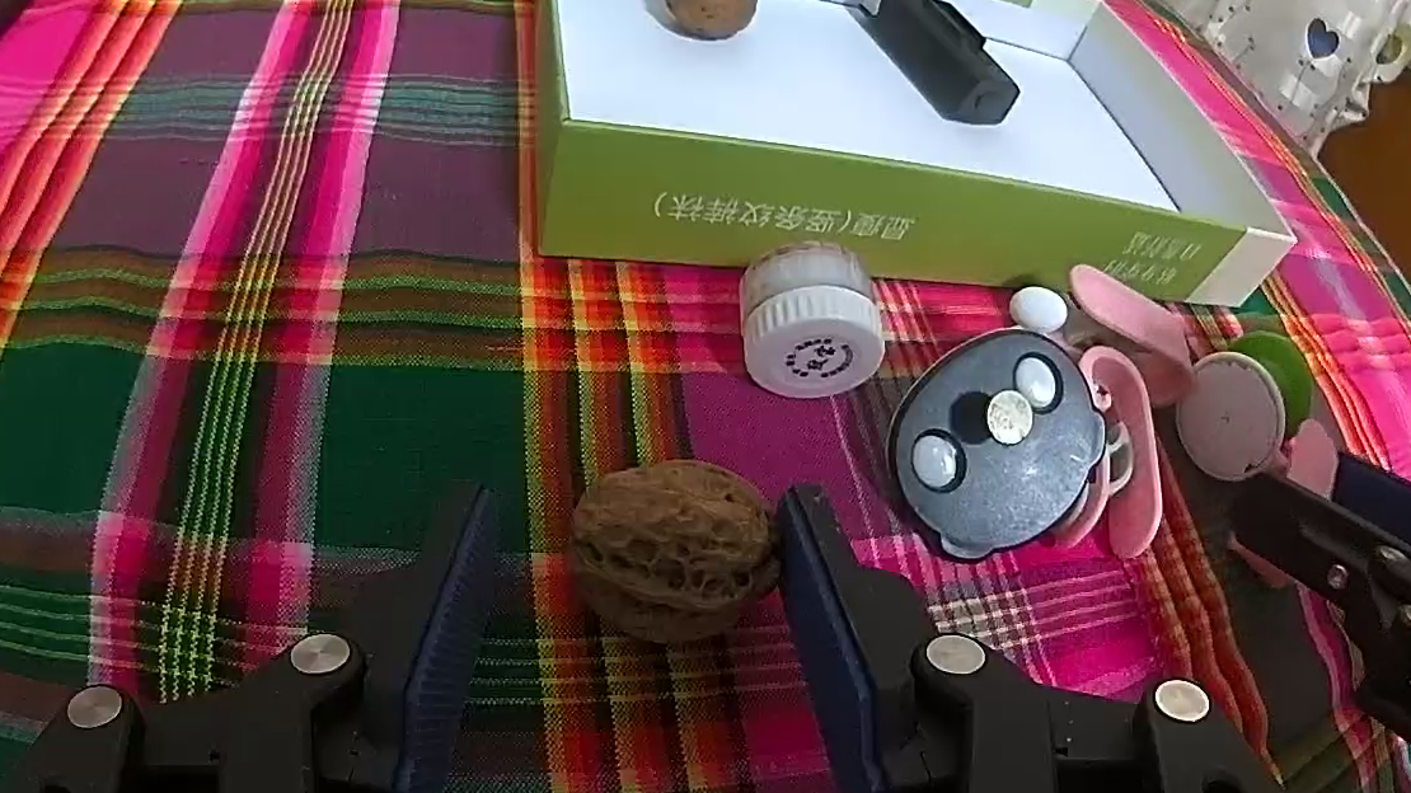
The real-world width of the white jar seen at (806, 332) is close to 3 centimeters.
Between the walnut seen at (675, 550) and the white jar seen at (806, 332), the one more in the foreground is the walnut.
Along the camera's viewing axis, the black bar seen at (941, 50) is 24 centimeters out.
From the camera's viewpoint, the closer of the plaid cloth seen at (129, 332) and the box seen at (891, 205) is the plaid cloth.
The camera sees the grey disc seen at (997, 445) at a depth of 14 centimeters.
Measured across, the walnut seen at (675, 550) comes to 3 centimeters.
